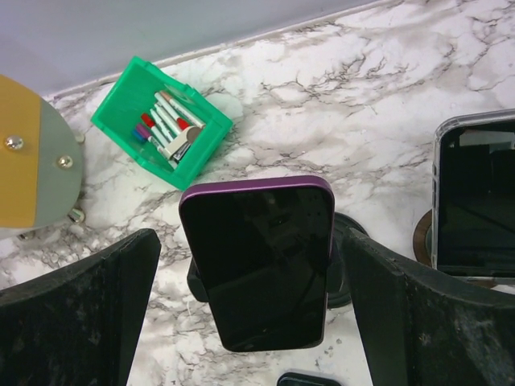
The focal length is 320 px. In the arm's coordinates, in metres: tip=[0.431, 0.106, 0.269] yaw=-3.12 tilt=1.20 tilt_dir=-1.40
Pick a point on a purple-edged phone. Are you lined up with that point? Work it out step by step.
Purple-edged phone: pixel (260, 233)
Where the gripper would land if lowered straight down: (247, 236)
Gap right in the picture ~ 0.005 m
Gap up in the picture ~ 0.002 m
Picture right, in the arm's axes = (cos(yaw), sin(yaw)) = (cos(-3.12), sin(-3.12)) = (-1.000, -0.022)
Picture up, in the arm's axes = (-sin(yaw), cos(yaw)) = (0.022, -1.000)
Move = gap right * picture right + gap up * picture up = 0.005 * (-1.000, -0.022) + 0.002 * (0.022, -1.000) = (-0.005, -0.002) m
Goal = tip + move = (0.431, 0.106) + (-0.005, -0.002) = (0.426, 0.104) m
Length of the move = sqrt((-0.005)**2 + (-0.002)**2) = 0.005 m
Lined up (within 0.02 m)? 0.005 < 0.02, so yes
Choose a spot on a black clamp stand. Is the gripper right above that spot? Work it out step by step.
Black clamp stand: pixel (335, 289)
Where the gripper would land if lowered straight down: (247, 236)
Gap right in the picture ~ 0.031 m
Gap up in the picture ~ -0.024 m
Picture right, in the arm's axes = (cos(yaw), sin(yaw)) = (cos(-3.12), sin(-3.12)) = (-1.000, -0.022)
Picture up, in the arm's axes = (-sin(yaw), cos(yaw)) = (0.022, -1.000)
Move = gap right * picture right + gap up * picture up = 0.031 * (-1.000, -0.022) + (-0.024) * (0.022, -1.000) = (-0.032, 0.023) m
Goal = tip + move = (0.431, 0.106) + (-0.032, 0.023) = (0.399, 0.129) m
Length of the move = sqrt((-0.032)**2 + 0.023**2) = 0.039 m
Lined up (within 0.02 m)? 0.039 >= 0.02, so no
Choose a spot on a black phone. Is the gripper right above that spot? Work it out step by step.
Black phone: pixel (475, 157)
Where the gripper would land if lowered straight down: (247, 236)
Gap right in the picture ~ 0.122 m
Gap up in the picture ~ 0.056 m
Picture right, in the arm's axes = (cos(yaw), sin(yaw)) = (cos(-3.12), sin(-3.12)) = (-1.000, -0.022)
Picture up, in the arm's axes = (-sin(yaw), cos(yaw)) = (0.022, -1.000)
Move = gap right * picture right + gap up * picture up = 0.122 * (-1.000, -0.022) + 0.056 * (0.022, -1.000) = (-0.121, -0.059) m
Goal = tip + move = (0.431, 0.106) + (-0.121, -0.059) = (0.310, 0.047) m
Length of the move = sqrt((-0.121)**2 + (-0.059)**2) = 0.135 m
Lined up (within 0.02 m)? 0.135 >= 0.02, so no
